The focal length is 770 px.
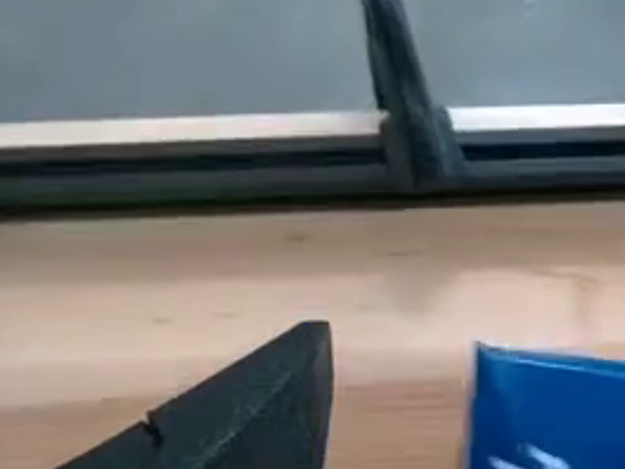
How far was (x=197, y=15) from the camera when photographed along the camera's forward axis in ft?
4.798

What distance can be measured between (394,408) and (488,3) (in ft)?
4.185

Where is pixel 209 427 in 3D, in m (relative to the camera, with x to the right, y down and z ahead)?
(-0.009, 0.018, 0.075)

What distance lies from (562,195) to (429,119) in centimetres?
5.9

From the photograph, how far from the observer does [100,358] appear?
10.59 inches

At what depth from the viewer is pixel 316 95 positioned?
1344mm

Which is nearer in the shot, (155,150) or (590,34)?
(155,150)

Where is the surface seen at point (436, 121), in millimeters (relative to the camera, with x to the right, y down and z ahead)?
(42, -37, 253)

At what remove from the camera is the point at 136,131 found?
0.991 feet

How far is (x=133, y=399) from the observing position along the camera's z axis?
0.855 ft

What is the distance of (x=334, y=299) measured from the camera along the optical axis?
0.870 feet

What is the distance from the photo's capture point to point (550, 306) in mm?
252

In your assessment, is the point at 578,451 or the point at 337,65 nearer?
the point at 578,451

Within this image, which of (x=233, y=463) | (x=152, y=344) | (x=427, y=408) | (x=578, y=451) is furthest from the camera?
(x=152, y=344)

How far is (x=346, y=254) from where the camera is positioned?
27.2 centimetres

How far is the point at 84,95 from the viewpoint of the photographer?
1416 mm

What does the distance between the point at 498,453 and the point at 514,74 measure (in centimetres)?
127.0

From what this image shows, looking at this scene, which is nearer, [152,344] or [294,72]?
[152,344]

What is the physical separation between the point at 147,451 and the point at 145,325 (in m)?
0.204

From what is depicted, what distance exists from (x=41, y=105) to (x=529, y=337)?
130.9 cm

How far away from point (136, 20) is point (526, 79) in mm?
719

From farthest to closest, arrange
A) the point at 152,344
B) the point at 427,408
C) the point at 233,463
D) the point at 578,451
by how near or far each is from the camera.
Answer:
the point at 152,344 > the point at 427,408 > the point at 578,451 > the point at 233,463

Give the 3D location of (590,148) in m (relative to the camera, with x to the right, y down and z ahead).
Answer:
(0.098, -0.031, 0.260)
